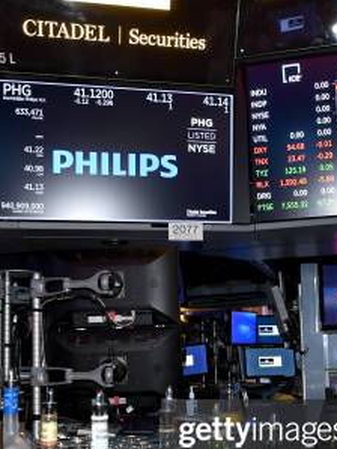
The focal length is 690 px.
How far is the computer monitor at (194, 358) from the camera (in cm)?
775.6
